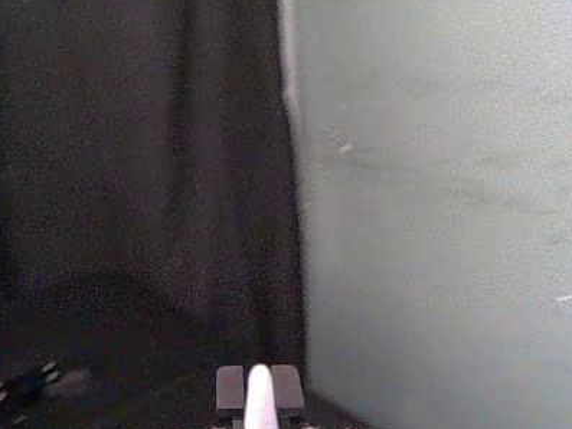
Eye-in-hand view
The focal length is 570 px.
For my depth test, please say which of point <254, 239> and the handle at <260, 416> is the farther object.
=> point <254, 239>
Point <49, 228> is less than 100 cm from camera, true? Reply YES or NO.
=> YES
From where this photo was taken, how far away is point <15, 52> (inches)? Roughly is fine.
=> 29 in
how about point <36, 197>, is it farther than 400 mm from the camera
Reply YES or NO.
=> YES
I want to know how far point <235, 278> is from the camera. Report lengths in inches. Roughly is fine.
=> 40 in
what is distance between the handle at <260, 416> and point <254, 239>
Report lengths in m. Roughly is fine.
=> 0.84 m
